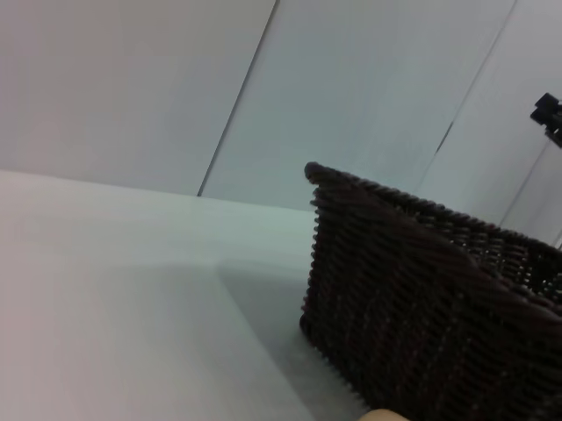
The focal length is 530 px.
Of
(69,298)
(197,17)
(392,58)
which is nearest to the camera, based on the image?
(69,298)

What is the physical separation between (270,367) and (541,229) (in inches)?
32.88

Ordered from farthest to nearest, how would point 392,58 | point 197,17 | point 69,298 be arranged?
point 392,58 → point 197,17 → point 69,298

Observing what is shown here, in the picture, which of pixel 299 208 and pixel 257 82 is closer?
pixel 257 82

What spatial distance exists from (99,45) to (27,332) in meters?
0.21

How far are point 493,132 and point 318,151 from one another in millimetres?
315

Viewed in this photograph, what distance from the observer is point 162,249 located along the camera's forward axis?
38.3cm

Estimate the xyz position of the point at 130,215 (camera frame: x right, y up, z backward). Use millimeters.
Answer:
(-110, -2, -407)

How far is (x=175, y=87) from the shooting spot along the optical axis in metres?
0.42

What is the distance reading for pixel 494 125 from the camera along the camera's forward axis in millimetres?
723

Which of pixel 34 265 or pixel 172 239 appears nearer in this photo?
pixel 34 265

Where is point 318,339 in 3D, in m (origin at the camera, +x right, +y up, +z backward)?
(0.027, -0.078, -0.330)

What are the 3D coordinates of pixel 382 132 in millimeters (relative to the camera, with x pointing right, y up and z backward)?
(117, 89, -586)

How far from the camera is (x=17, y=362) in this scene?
0.766 feet

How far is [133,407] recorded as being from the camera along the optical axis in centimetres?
23.7

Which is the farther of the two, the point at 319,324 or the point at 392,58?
the point at 392,58

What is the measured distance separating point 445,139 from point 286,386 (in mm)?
464

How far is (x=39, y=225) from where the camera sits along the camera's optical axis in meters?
0.34

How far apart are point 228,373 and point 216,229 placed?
0.611 feet

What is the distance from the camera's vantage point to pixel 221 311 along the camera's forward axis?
0.34m

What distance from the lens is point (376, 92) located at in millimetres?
548

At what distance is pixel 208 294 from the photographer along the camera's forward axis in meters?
0.35

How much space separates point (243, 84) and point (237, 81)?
1.1 cm
